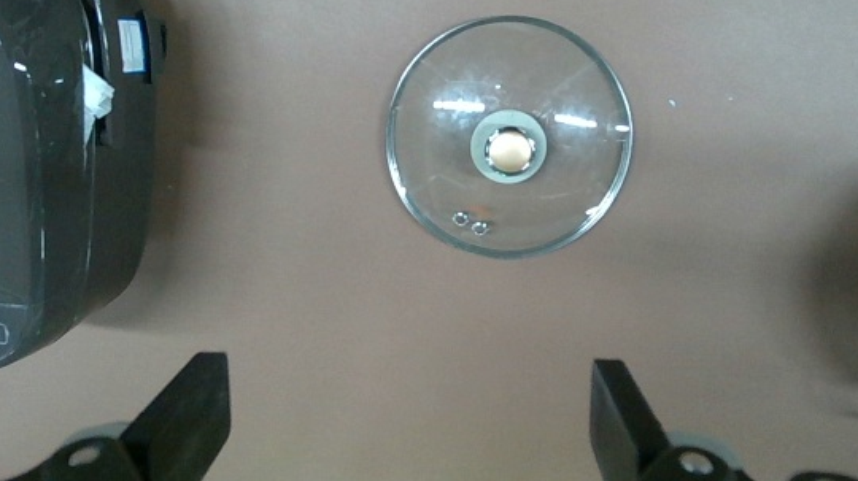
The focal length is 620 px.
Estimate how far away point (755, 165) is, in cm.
60.5
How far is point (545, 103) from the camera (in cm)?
60.3
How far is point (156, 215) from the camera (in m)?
0.641
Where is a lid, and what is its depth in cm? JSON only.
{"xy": [509, 134], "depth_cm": 55.7}
